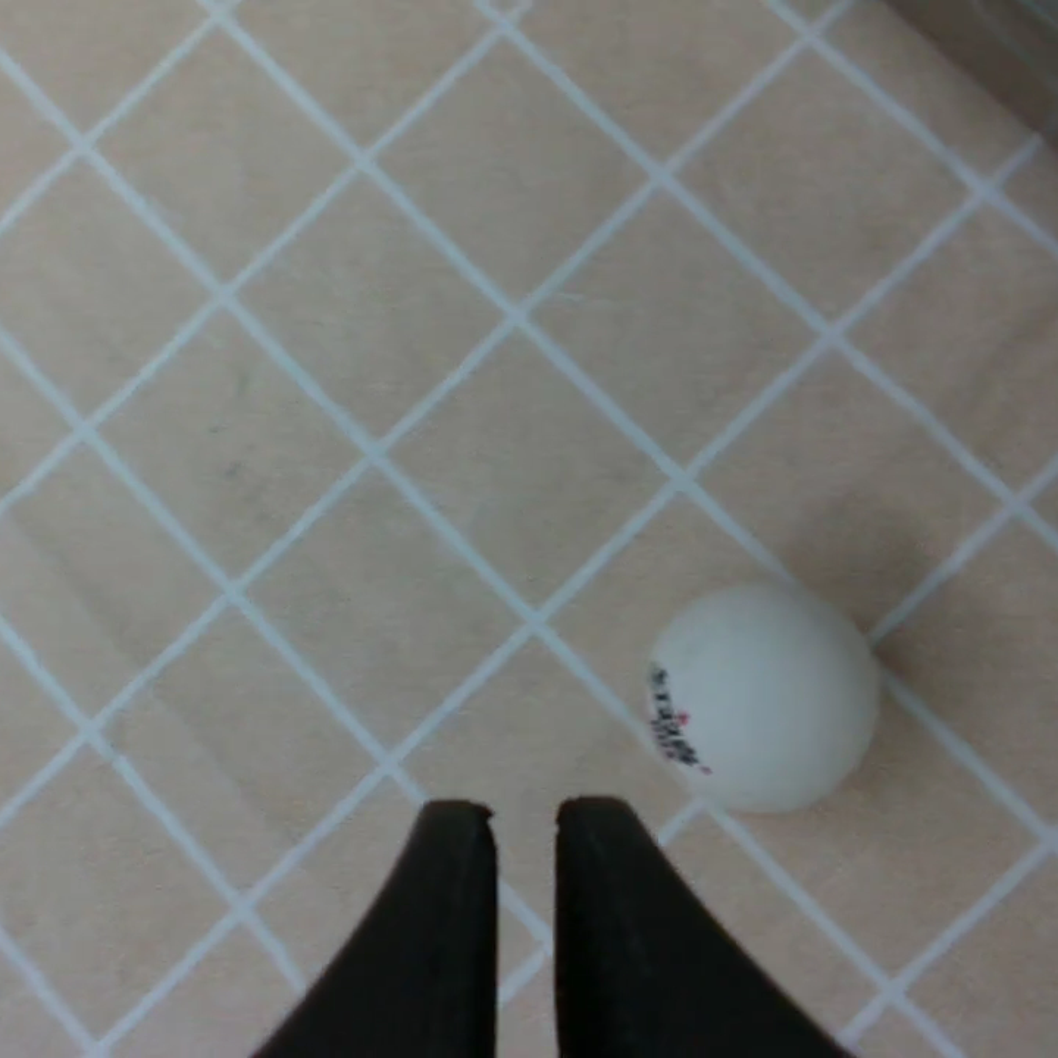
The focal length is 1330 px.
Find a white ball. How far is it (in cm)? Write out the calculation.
Position in the image: (763, 666)
Endpoints: (764, 582), (764, 811)
Span in the image = 811 - 582 = 229 px
Physical span ≈ 3.8 cm
Depth = focal length * physical span / span in the image = 1330 * 3.8 / 229 = 22.1 cm
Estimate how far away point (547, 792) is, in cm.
25.5
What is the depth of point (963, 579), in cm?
24.9
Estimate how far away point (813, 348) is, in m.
0.26
